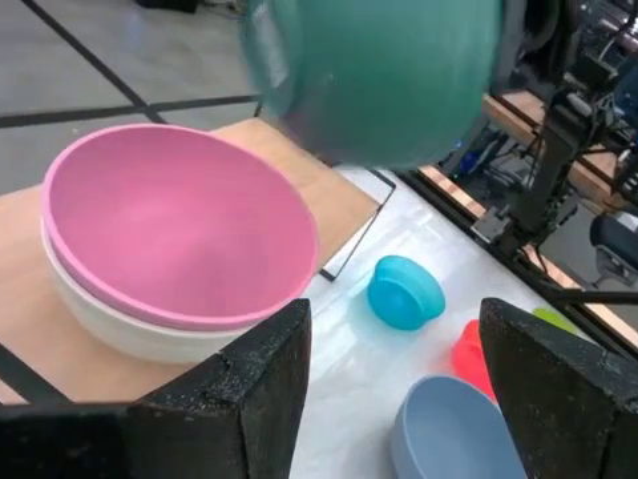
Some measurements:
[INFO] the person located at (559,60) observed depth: No person in this image.
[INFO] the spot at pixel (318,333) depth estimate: 544 millimeters.
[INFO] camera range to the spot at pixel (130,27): 2611 millimeters.
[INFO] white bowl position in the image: (128,326)
